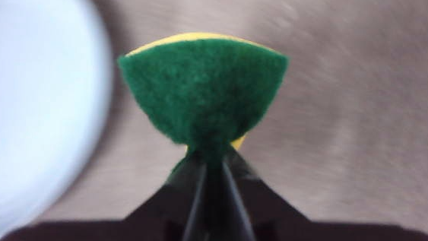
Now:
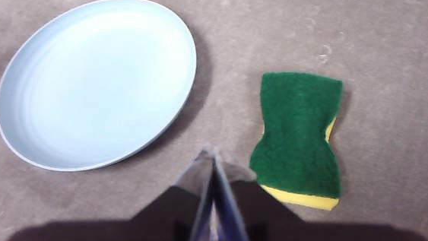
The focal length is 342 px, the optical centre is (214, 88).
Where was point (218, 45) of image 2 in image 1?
[136, 16]
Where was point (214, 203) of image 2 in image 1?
on the gripper
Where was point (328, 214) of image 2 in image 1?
out of view
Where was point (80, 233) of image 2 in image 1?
on the gripper
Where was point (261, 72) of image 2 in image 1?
hidden
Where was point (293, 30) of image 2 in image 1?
out of view
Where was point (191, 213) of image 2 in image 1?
on the gripper
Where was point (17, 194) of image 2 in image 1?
out of view
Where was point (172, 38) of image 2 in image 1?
[63, 15]
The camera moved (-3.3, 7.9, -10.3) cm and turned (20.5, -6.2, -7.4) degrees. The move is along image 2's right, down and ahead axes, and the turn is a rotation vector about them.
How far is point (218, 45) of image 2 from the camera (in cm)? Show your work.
In image 1: (136, 16)
Lens distortion: small
Without the rotation = (136, 16) rotated by (-20.5, 6.2, 7.4) degrees = (177, 133)
Disparity in y = 133 − 45 = 88 px
Pixels from centre = 133 − 88 = 45 px
Depth = (focal length × move down − pixels from centre × move ahead) ÷ disparity = (342 × 7.9 − 45 × (-10.3)) ÷ 88 = (2701.8 − (-463.5)) ÷ 88 = 3165.3 ÷ 88 = 36.0 cm
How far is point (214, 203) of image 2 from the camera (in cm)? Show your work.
In image 1: it moves with the camera, so can't triangulate
Depth ≈ 11.8 cm
